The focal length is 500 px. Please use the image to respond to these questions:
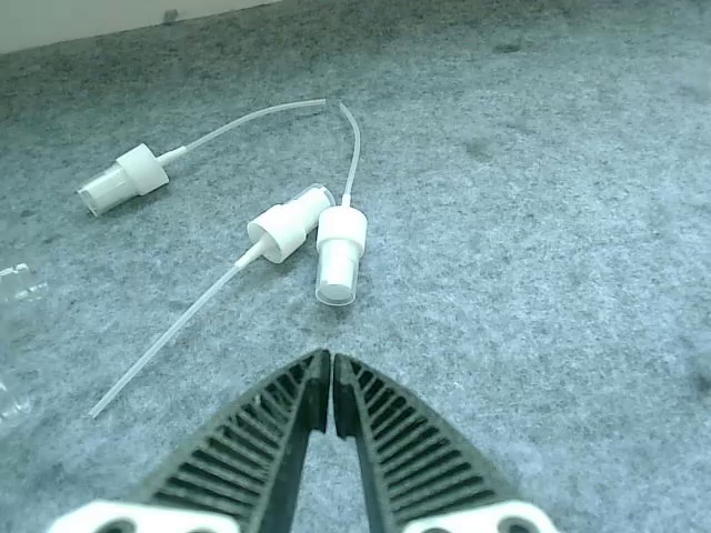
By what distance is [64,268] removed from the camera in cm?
23.8

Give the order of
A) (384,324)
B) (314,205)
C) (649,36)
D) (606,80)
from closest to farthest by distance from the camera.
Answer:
(384,324) → (314,205) → (606,80) → (649,36)

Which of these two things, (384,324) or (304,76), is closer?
(384,324)

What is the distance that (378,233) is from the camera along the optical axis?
0.800 ft

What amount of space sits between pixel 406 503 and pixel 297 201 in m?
0.175

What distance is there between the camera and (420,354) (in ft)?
0.663

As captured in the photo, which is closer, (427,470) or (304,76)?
(427,470)

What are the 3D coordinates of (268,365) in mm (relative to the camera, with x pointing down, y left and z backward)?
(40, 40, -202)

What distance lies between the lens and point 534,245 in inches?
9.29

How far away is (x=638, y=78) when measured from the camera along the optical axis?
1.043 ft

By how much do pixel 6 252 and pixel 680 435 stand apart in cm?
30.4

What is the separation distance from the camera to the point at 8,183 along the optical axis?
0.276 metres

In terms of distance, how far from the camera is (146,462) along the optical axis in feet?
0.593

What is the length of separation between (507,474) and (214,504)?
4.98 inches

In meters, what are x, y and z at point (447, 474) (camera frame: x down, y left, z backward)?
(0.035, -0.013, -0.085)

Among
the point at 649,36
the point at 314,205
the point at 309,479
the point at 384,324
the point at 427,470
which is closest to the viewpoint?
the point at 427,470

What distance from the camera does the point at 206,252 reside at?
0.240 m

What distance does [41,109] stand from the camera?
1.044 ft

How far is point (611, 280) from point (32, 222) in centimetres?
28.3

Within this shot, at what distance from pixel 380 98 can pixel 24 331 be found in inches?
8.91

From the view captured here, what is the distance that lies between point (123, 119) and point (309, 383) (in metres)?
0.269

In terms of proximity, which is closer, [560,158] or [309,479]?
[309,479]

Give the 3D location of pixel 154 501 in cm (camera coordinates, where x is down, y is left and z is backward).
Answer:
(3.5, 3.1, -7.4)
